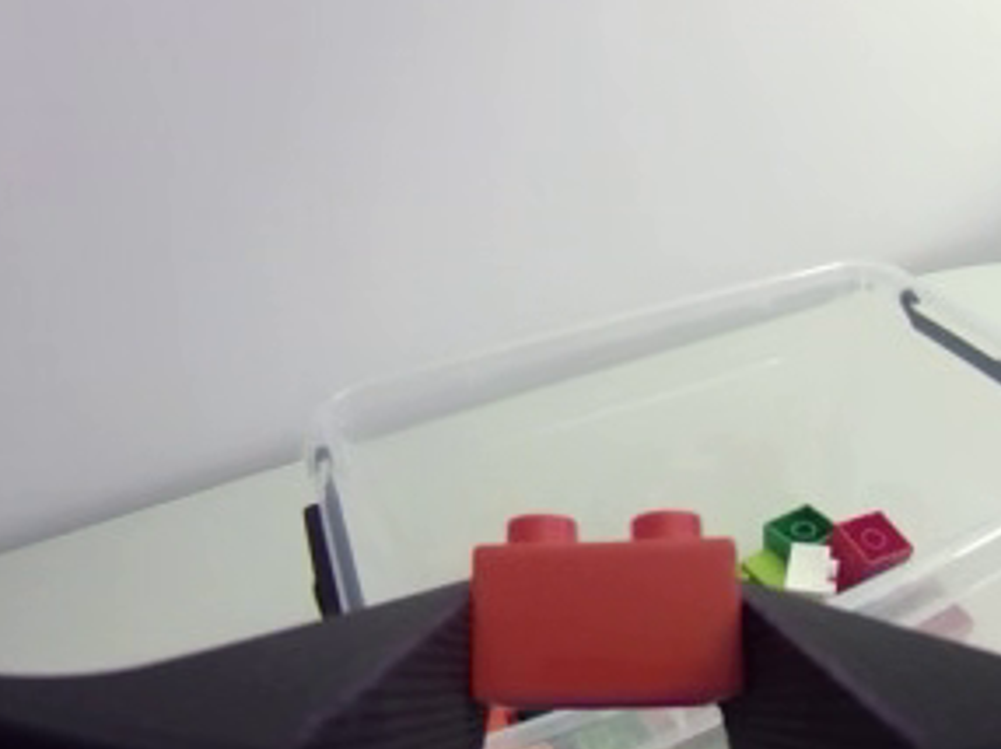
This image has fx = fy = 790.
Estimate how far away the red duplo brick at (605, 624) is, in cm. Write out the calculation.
Real span ≈ 2.0 cm
Edge pixels: (604, 545), (608, 706)
Span in the image = sqrt((608 - 604)^2 + (706 - 545)^2) = 161 px
Distance = focal length * real span / span in the image = 790 * 2.0 / 161 = 9.8 cm
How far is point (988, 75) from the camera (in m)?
0.726
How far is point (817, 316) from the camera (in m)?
0.381
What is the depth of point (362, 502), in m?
0.289
